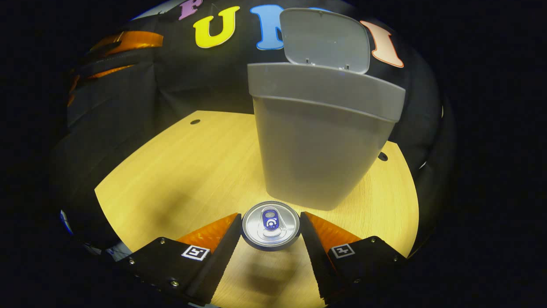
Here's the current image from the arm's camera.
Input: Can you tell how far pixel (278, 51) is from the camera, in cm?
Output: 40.6 centimetres
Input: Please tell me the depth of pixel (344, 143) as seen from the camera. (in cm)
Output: 15.2 centimetres
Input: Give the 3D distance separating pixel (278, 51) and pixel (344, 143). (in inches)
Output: 19.9 inches
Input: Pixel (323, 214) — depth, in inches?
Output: 10.6 inches
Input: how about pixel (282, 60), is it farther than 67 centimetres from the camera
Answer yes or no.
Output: No
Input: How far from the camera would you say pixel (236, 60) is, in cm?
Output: 46.5 centimetres
